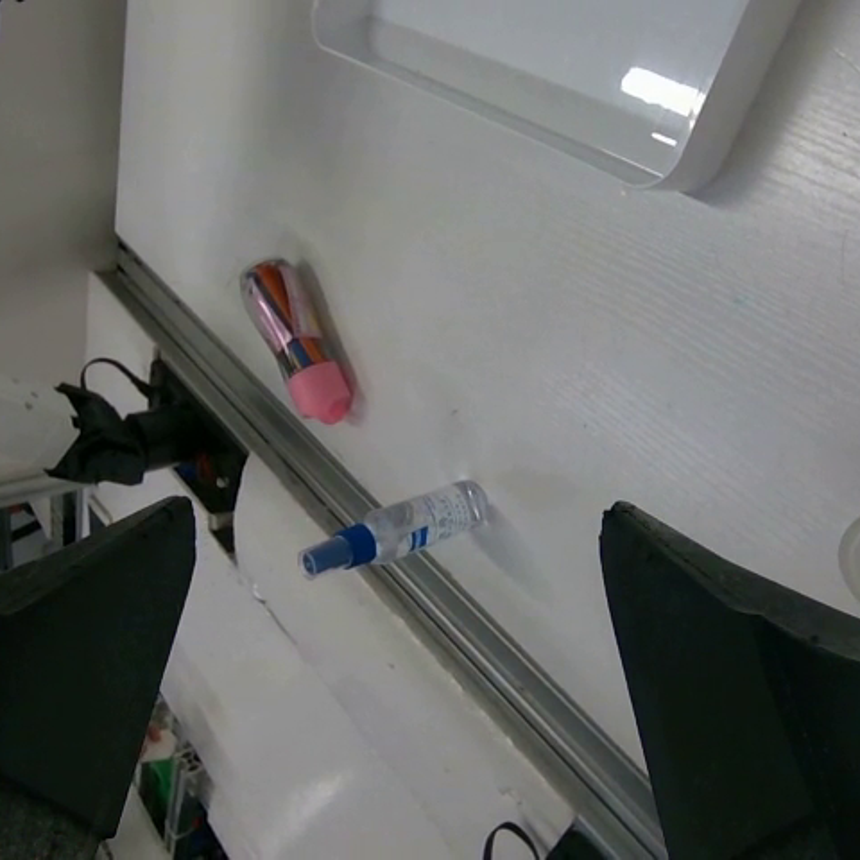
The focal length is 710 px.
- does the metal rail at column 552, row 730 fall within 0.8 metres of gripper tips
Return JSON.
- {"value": true}
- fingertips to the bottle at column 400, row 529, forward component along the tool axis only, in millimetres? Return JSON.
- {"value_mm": 135}
